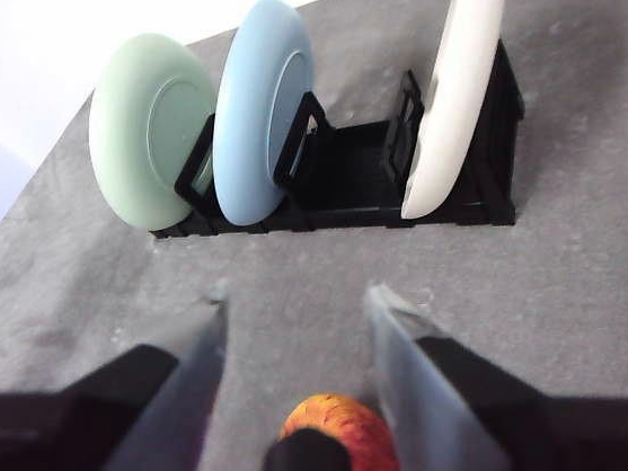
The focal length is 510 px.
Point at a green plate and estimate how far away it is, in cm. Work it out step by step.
Location: (153, 96)
Opposite edges: (125, 221), (168, 39)
Span in the image = √((168 - 125)² + (221 - 39)²) = 187 px
Actual span ≈ 18.2 cm
Depth = focal length · actual span / span in the image = 510 · 18.2 / 187 = 49.6 cm
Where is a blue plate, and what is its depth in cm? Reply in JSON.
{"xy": [266, 79], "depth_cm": 36.8}
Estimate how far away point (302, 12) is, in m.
0.74
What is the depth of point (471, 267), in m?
0.37
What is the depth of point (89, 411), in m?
0.06
